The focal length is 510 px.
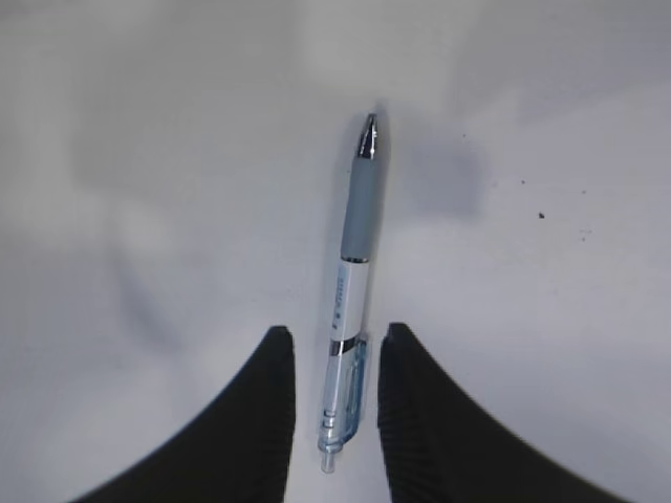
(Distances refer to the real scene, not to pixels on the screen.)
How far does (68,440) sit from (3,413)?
38mm

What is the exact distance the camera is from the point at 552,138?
183 millimetres

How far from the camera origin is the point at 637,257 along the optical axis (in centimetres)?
18.5

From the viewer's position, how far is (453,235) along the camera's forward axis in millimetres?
197

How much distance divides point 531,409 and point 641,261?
0.230 feet

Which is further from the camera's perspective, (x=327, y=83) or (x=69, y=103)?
(x=69, y=103)

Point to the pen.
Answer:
(351, 293)

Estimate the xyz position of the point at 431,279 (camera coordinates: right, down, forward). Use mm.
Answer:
(37, 19, 202)

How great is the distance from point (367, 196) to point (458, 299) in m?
0.054

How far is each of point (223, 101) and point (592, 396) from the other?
0.184 meters

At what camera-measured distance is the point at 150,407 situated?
9.51 inches

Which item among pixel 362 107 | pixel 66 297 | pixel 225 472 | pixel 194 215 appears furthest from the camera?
pixel 66 297

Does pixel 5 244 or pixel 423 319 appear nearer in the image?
pixel 423 319

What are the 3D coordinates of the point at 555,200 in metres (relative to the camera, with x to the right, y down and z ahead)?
(0.079, -0.011, 0.187)

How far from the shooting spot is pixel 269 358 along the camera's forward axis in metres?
0.099

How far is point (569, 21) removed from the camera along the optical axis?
0.573 ft

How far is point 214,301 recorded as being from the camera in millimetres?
224

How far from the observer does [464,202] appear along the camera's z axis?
19.4 cm
